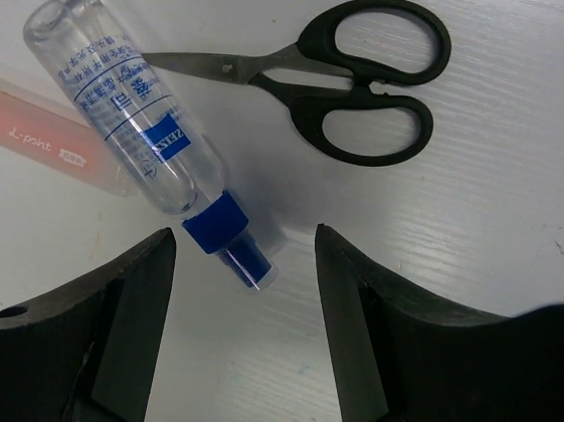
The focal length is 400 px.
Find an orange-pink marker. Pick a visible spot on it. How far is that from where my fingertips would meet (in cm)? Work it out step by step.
Where the fingertips would meet: pixel (244, 235), depth ≈ 14.9 cm
Orange-pink marker: pixel (2, 120), depth ≈ 17.4 cm
Forward = object depth − fingertip depth = 17.4 − 14.9 = 2.5 cm
Right of the fingertips ≈ -10.8 cm
Down from the fingertips ≈ -4.7 cm
Distance = √(forward² + right² + down²) = √(2.5² + (-10.8)² + (-4.7)²) = 12.0 cm
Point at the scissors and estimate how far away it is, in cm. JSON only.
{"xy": [315, 54], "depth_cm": 14.5}
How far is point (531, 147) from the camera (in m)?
0.141
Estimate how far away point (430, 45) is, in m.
0.137
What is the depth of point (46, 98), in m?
0.179
